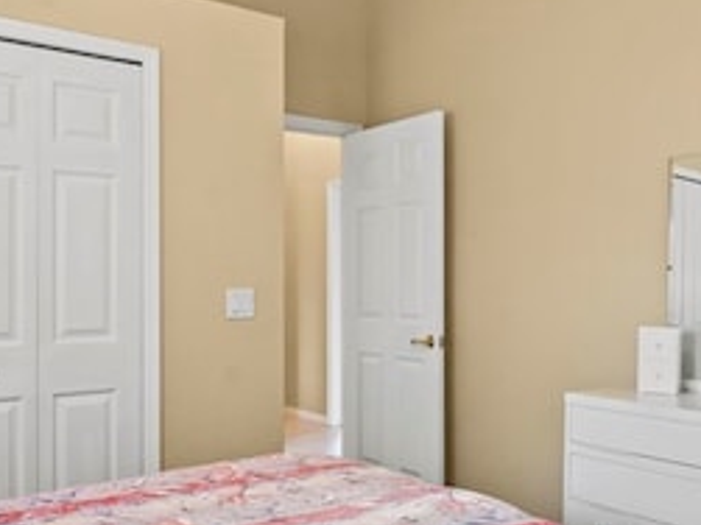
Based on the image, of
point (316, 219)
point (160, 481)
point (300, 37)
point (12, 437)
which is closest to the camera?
point (160, 481)

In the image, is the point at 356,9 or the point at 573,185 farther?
the point at 356,9

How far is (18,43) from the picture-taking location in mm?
3022

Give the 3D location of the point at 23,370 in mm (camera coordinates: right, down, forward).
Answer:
(-1225, 405, 3014)

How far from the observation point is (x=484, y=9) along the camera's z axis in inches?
149

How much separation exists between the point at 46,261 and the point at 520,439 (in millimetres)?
2182

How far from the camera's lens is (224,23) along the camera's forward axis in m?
3.51

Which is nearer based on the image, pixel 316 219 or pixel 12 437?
pixel 12 437

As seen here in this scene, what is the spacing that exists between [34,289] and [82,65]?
0.90 metres

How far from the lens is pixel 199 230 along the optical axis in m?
3.41

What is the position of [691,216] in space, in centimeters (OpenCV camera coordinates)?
(129, -18, 290)

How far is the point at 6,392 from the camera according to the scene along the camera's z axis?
9.79ft

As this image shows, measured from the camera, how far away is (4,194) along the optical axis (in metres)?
2.98

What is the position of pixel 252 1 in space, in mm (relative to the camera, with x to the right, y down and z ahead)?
(-498, -1361, 4110)

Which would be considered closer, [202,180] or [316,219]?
[202,180]

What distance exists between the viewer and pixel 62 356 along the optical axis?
3.10 meters

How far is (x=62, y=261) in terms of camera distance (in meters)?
3.10

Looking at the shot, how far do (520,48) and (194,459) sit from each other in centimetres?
235

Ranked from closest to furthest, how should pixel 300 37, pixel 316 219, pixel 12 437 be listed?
1. pixel 12 437
2. pixel 300 37
3. pixel 316 219

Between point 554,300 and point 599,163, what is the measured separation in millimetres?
629

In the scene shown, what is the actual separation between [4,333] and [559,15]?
2633mm

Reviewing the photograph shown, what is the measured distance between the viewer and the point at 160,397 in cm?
329

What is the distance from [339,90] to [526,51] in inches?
47.9
